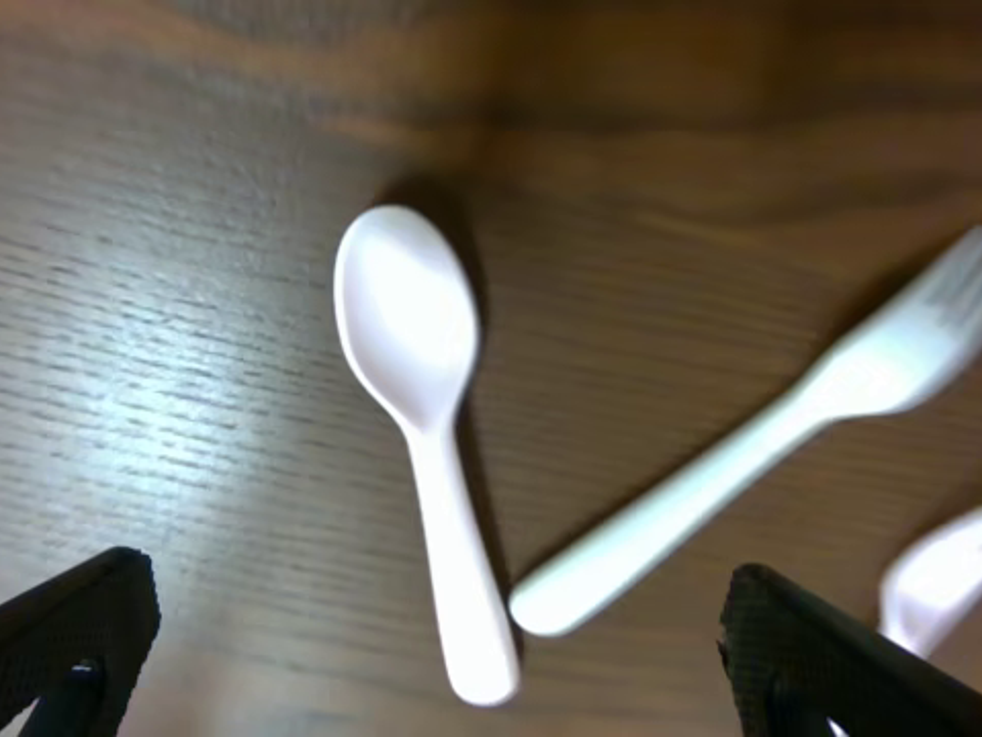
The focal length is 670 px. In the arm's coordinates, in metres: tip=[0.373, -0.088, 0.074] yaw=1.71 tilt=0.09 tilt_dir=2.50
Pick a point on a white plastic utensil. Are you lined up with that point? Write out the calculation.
White plastic utensil: pixel (905, 351)
Spot straight below the gripper: (415, 393)
Gap right in the picture ~ 0.121 m
Gap up in the picture ~ 0.012 m
Picture right, in the arm's axes = (cos(yaw), sin(yaw)) = (cos(1.71), sin(1.71)) = (-0.139, 0.990)
Picture up, in the arm's axes = (-sin(yaw), cos(yaw)) = (-0.990, -0.139)
Move = gap right * picture right + gap up * picture up = 0.121 * (-0.139, 0.990) + 0.012 * (-0.990, -0.139) = (-0.029, 0.118) m
New position = tip + move = (0.373, -0.088) + (-0.029, 0.118) = (0.344, 0.030) m
Length of the move = sqrt((-0.029)**2 + 0.118**2) = 0.122 m
Lined up (within 0.02 m)? 0.122 >= 0.02, so no
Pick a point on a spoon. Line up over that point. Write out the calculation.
Spoon: pixel (406, 306)
Spot straight below the gripper: (415, 393)
Gap right in the picture ~ -0.002 m
Gap up in the picture ~ 0.023 m
Picture right, in the arm's axes = (cos(yaw), sin(yaw)) = (cos(1.71), sin(1.71)) = (-0.139, 0.990)
Picture up, in the arm's axes = (-sin(yaw), cos(yaw)) = (-0.990, -0.139)
Move = gap right * picture right + gap up * picture up = -0.002 * (-0.139, 0.990) + 0.023 * (-0.990, -0.139) = (-0.022, -0.005) m
New position = tip + move = (0.373, -0.088) + (-0.022, -0.005) = (0.351, -0.093) m
Length of the move = sqrt((-0.022)**2 + (-0.005)**2) = 0.023 m
Lined up already (within 0.02 m)? 0.023 >= 0.02, so no
